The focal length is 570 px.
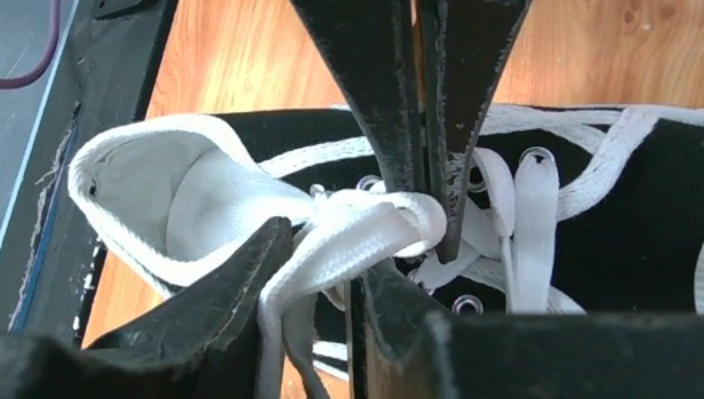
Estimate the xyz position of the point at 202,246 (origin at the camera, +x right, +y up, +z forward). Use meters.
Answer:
(-0.059, -0.018, 0.224)

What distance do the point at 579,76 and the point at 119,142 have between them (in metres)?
0.160

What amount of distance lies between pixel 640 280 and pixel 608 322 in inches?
4.33

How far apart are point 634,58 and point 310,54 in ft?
0.479

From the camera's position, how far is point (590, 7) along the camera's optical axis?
19.9 centimetres

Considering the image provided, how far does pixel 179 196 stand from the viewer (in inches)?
9.25

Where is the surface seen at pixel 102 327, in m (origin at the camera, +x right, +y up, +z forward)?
(-0.136, -0.069, 0.312)

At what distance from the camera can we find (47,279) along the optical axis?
0.359 m

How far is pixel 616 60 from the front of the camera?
0.620ft

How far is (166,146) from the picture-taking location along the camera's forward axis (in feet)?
0.687

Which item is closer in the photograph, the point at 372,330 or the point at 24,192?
the point at 372,330

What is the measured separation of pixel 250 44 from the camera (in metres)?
0.305

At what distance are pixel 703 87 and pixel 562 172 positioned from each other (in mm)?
69

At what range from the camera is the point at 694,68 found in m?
0.175

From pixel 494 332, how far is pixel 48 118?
0.451m

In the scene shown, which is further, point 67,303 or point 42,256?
point 42,256

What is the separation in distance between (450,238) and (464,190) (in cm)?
1.4

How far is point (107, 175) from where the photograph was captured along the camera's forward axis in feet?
0.665

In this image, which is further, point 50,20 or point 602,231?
point 50,20

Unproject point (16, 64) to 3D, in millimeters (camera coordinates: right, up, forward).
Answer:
(-290, 117, 480)

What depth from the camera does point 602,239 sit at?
0.449 ft

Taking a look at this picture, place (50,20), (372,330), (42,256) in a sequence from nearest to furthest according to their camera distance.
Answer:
(372,330) → (42,256) → (50,20)

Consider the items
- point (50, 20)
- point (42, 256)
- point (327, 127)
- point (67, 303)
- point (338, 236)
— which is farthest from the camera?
point (50, 20)
